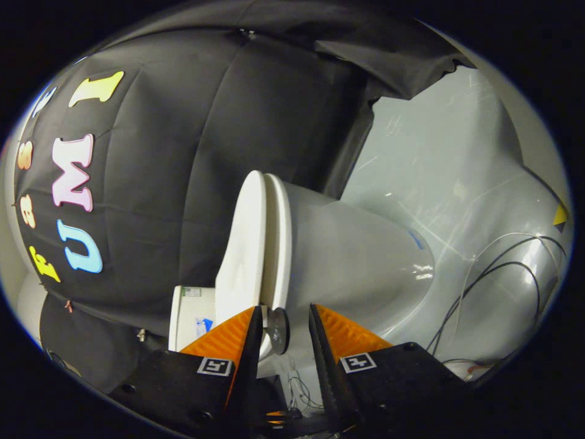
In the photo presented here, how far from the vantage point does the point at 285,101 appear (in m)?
0.58

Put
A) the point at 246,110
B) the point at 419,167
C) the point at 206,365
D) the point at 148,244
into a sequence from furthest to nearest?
the point at 148,244, the point at 246,110, the point at 419,167, the point at 206,365

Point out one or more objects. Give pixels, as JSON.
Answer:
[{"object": "small dark knob", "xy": [279, 331]}, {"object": "white toilet bowl", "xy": [352, 256]}]

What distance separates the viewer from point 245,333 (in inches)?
3.97

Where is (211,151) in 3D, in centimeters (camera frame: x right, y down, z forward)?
(-27.0, -26.6, 59.8)

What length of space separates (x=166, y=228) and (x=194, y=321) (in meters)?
0.43

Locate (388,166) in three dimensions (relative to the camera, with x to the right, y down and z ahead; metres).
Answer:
(0.312, -0.198, 0.577)

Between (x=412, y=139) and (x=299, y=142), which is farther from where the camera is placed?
(x=299, y=142)

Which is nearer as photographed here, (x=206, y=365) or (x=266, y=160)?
(x=206, y=365)

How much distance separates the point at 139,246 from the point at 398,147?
1074 mm

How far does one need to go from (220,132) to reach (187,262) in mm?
613

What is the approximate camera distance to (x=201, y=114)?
20.70 inches

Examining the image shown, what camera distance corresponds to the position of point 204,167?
615 millimetres

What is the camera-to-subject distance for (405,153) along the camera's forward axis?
0.52 m

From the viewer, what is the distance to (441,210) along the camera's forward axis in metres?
0.39

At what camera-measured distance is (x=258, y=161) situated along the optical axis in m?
0.66

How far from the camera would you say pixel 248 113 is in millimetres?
573

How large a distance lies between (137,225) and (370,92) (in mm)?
1151
